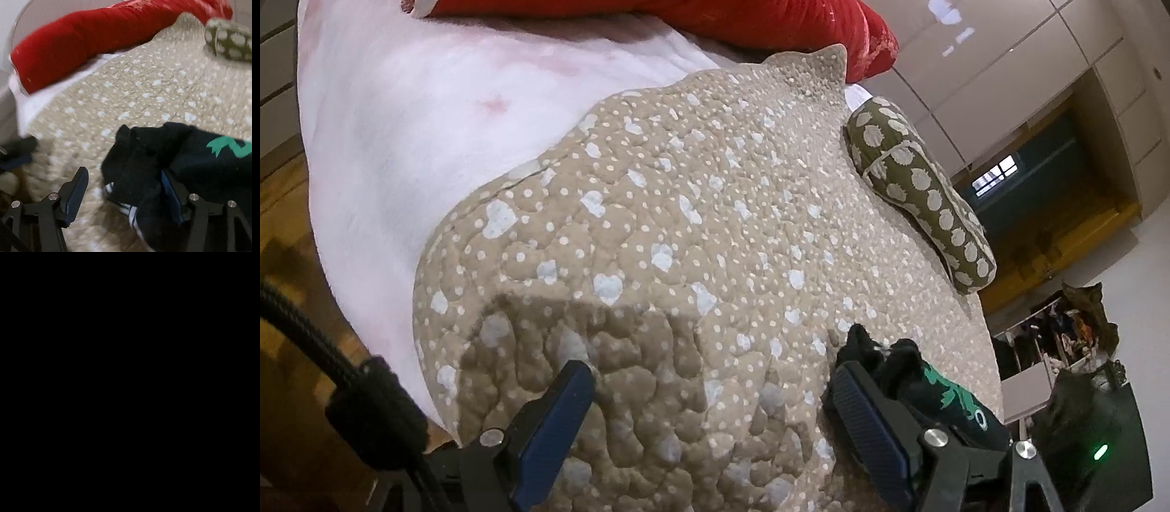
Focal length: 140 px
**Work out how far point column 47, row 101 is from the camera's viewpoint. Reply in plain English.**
It's 0.259 m away.

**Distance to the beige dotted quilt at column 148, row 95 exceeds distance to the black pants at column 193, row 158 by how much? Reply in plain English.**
That's about 0.114 m.

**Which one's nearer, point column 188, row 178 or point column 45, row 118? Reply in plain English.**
Point column 188, row 178.

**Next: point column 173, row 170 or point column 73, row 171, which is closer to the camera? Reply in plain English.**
Pretty sure it's point column 173, row 170.

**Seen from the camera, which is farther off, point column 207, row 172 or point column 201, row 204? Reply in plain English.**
Probably point column 207, row 172.

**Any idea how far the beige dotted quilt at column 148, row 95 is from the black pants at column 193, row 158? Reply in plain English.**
It's about 0.138 m.

